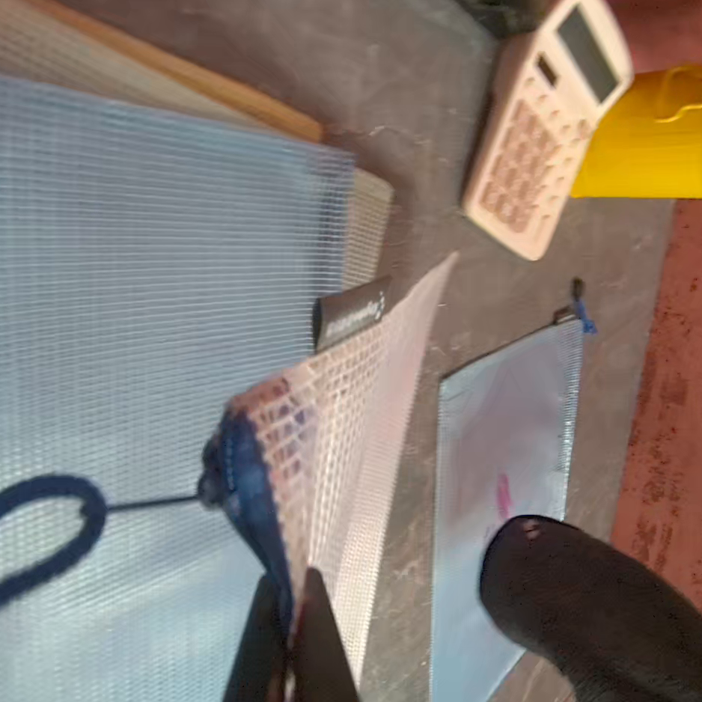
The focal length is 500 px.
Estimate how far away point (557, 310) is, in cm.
47.3
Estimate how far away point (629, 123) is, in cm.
38.0
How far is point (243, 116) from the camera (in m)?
0.213
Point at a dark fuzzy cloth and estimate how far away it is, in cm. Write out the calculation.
Position in the image: (676, 699)
Opposite edges: (577, 699), (695, 608)
Size in the image = sqrt((695 - 577)^2 + (699 - 608)^2) = 149 px
True size ≈ 8.5 cm
Depth = focal length * true size / size in the image = 500 * 8.5 / 149 = 28.5 cm
